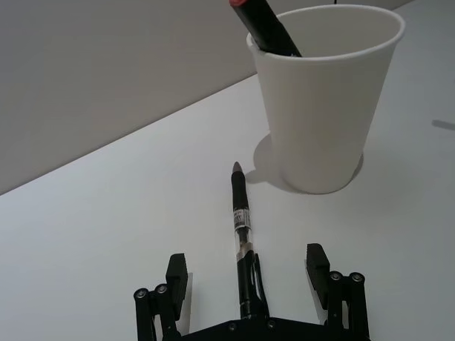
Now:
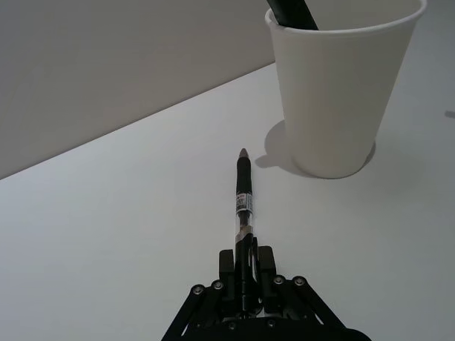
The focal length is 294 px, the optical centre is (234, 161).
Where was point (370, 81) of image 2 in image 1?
[353, 104]
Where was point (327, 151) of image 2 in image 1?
[315, 168]
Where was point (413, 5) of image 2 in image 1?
[392, 27]
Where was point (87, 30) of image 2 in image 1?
[72, 49]
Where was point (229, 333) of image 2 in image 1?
on the gripper
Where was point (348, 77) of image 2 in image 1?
[331, 100]
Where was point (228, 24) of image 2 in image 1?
[215, 37]
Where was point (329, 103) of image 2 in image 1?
[314, 124]
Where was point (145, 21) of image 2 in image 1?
[131, 38]
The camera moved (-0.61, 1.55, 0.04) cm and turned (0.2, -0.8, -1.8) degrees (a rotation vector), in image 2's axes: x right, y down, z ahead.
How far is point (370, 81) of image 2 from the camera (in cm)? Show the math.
Match in image 1: (353, 104)
Lens distortion: small
Corrected for the turn = (353, 104) rotated by (-0.2, 0.8, 1.8) degrees = (359, 109)
Disparity in y = 109 - 81 = 28 px
Pixels from centre = 109 - 161 = -52 px
Depth = (focal length * move down - pixels from centre * move ahead) / disparity = (294 * 1.55 - (-52) * 0.04) / 28 = (455.7 - (-2.08)) / 28 = 457.78 / 28 = 16.3 cm
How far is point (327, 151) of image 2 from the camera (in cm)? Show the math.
Match in image 1: (315, 168)
Lens distortion: small
Corrected for the turn = (315, 168) rotated by (-0.2, 0.8, 1.8) degrees = (319, 172)
Disparity in y = 172 - 151 = 21 px
Pixels from centre = 172 - 161 = 11 px
Depth = (focal length * move down - pixels from centre * move ahead) / disparity = (294 * 1.55 - 11 * 0.04) / 21 = (455.7 - 0.44) / 21 = 455.26 / 21 = 21.7 cm
